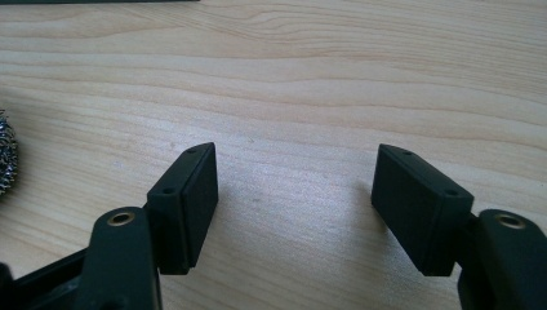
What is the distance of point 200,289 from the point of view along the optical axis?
3.56 inches

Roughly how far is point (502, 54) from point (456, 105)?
0.160 feet

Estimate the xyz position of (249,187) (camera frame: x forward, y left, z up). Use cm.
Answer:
(10.8, 0.9, -1.2)

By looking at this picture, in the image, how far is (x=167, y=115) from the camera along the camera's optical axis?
0.12 metres

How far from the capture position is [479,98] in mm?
130

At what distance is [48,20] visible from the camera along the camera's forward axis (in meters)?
0.16

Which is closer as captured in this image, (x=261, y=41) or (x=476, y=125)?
(x=476, y=125)

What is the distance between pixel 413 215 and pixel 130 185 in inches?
3.87

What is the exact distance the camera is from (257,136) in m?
0.12

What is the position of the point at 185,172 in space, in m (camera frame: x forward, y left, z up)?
(0.075, 0.023, -0.004)

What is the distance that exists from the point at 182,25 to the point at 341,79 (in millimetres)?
92

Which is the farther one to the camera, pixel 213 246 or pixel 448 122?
pixel 448 122

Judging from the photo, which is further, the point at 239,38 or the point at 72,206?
the point at 239,38

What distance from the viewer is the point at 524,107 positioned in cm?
12.8

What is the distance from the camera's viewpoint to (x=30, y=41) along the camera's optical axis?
0.15m

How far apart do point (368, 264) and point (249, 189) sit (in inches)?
1.95

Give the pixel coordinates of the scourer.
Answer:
(5, 158)

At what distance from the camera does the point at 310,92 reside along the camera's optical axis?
0.431 ft
